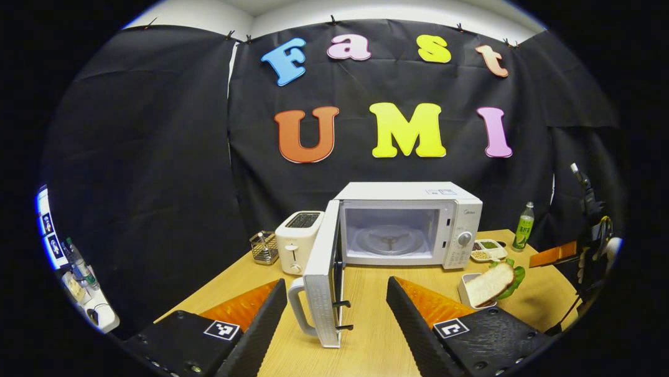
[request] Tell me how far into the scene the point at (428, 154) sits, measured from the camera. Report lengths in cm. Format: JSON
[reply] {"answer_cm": 84.3}
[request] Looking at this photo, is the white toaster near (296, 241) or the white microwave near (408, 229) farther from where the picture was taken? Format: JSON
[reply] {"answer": "white microwave"}
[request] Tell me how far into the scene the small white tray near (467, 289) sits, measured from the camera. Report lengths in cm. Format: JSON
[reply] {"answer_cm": 32.9}
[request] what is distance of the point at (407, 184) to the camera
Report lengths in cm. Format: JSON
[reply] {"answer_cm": 69.5}
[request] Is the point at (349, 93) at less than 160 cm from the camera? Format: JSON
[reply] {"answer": true}
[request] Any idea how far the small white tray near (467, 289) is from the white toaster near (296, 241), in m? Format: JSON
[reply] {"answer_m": 0.464}
